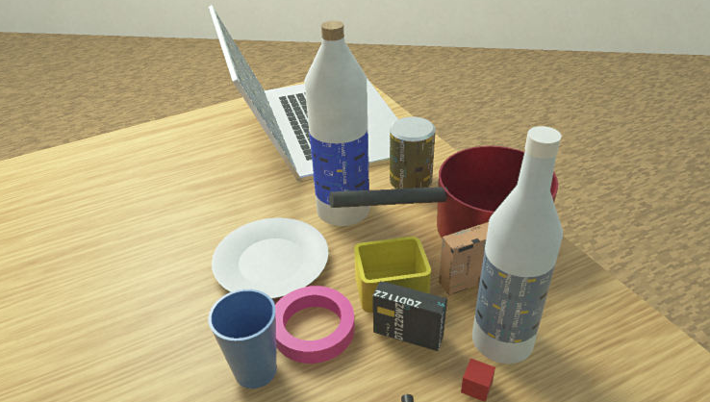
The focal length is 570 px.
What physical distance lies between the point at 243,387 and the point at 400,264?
0.28 metres

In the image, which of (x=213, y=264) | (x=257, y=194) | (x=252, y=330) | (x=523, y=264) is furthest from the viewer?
(x=257, y=194)

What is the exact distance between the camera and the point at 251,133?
1.14m

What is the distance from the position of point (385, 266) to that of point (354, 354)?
151mm

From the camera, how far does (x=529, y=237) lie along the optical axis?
572 millimetres

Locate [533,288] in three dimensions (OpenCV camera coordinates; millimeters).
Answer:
(191, 95, 610)

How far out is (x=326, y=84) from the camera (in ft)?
2.49

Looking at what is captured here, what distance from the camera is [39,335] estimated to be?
2.448 feet

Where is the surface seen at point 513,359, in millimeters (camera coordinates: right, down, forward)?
(191, 191, 685)

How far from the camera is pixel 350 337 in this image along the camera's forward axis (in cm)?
71.6

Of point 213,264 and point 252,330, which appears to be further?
point 213,264

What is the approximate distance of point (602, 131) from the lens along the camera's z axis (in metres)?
2.66

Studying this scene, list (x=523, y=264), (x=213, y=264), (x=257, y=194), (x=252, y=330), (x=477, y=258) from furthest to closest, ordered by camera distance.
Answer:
(x=257, y=194) → (x=213, y=264) → (x=477, y=258) → (x=252, y=330) → (x=523, y=264)

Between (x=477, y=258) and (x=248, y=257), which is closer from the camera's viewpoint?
(x=477, y=258)

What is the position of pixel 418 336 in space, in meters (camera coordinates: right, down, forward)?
(0.078, 0.168, 0.703)

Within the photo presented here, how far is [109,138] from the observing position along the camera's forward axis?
1.15 metres

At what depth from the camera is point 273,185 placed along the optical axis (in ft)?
3.27

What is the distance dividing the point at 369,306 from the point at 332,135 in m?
0.24

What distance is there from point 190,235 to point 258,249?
12.2 centimetres

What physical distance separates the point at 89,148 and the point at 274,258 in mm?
526

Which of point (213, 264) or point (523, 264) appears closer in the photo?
point (523, 264)

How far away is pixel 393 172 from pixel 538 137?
44.0cm

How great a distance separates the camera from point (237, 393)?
0.67 metres
